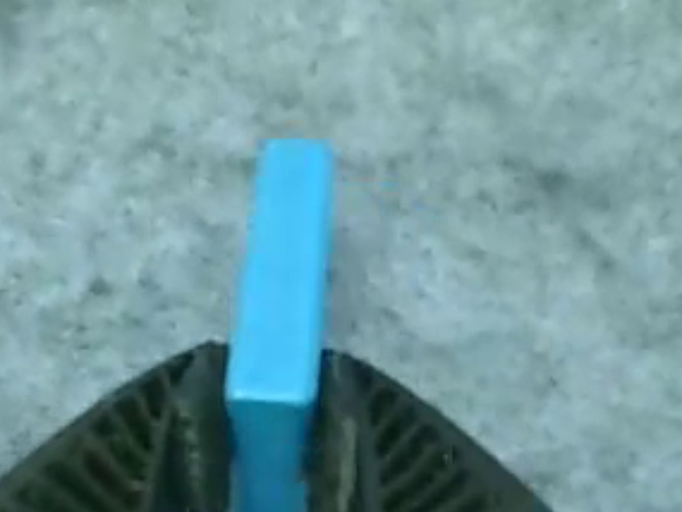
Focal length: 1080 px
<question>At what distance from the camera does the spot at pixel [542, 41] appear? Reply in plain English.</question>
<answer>0.144 meters from the camera.</answer>
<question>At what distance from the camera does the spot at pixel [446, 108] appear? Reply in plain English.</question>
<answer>0.146 meters from the camera.</answer>
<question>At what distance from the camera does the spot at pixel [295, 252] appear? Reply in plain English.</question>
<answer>0.126 meters from the camera.</answer>
